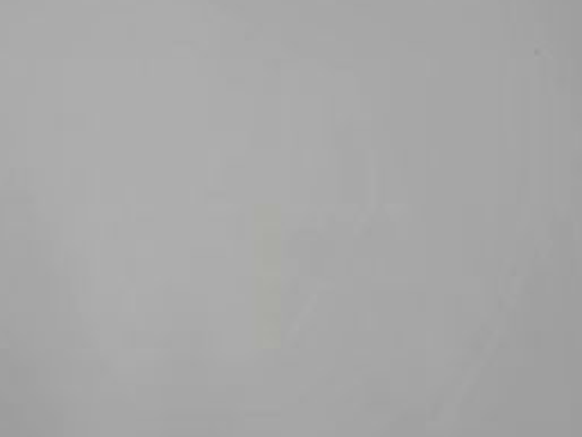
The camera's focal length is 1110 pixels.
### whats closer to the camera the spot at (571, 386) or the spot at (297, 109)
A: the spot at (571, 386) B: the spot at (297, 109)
A

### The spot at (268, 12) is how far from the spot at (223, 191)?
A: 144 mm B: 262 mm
A

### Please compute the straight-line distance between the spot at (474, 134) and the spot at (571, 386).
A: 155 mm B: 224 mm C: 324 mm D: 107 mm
A

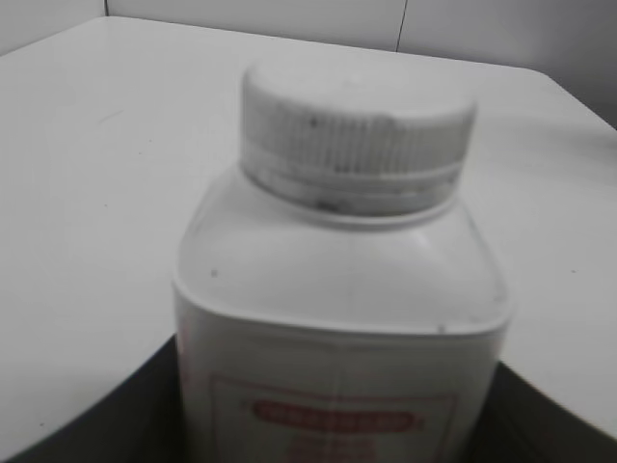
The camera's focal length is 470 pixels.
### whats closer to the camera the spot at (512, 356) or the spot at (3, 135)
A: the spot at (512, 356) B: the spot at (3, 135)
A

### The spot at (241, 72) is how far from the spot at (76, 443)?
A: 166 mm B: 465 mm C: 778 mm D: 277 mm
B

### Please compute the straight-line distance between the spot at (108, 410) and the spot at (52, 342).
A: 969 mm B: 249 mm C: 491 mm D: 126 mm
D

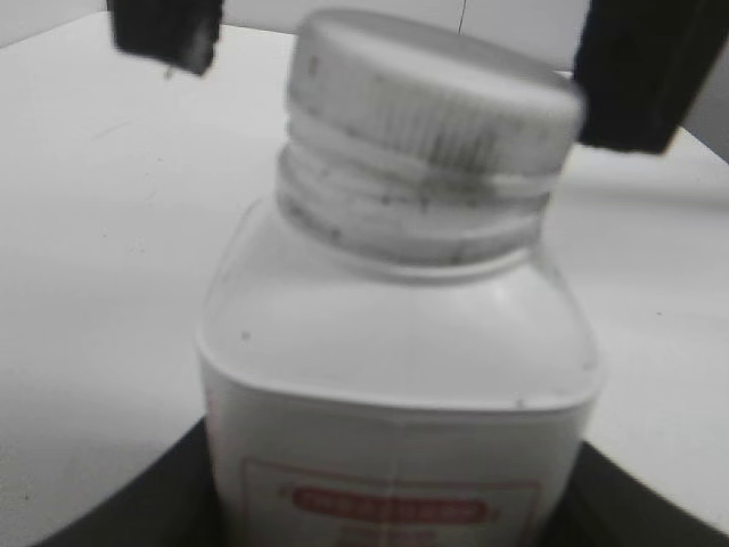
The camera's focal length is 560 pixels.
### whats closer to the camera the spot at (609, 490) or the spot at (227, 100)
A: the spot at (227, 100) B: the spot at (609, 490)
B

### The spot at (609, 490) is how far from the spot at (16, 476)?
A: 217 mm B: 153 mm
B

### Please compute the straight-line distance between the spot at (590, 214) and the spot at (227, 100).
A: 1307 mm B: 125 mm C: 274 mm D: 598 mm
C

